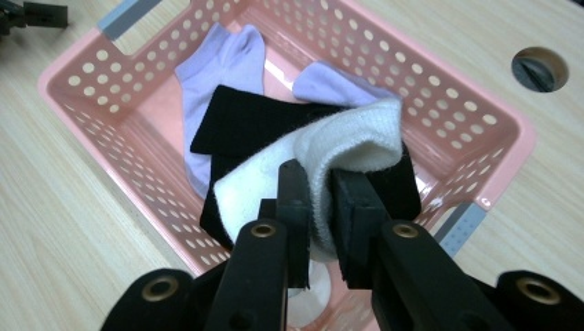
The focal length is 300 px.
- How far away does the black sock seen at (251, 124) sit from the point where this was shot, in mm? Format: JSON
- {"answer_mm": 274}
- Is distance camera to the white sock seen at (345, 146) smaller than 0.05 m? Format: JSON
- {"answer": false}
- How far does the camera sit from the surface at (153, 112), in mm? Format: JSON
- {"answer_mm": 300}
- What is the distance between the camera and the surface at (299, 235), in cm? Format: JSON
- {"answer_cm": 7.9}
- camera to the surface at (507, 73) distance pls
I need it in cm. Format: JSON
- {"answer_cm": 28.2}
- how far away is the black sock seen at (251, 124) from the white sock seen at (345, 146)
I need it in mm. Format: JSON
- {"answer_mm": 194}
